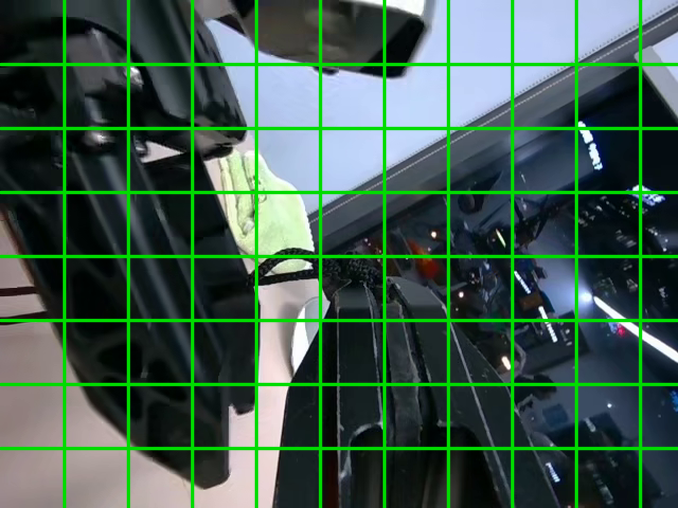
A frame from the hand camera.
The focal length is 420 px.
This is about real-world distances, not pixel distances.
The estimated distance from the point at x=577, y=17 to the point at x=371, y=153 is 40.6 centimeters.
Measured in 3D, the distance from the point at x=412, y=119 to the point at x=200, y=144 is 74.5 centimeters.
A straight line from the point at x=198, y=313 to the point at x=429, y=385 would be 4.6 centimeters long.
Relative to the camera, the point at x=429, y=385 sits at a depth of 6.2 centimeters.
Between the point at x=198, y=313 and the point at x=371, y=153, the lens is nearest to the point at x=198, y=313.
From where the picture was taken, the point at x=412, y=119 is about 79.1 centimeters away.
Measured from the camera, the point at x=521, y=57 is 71.6 centimeters away.
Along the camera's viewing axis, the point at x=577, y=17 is 67.7 centimeters out.
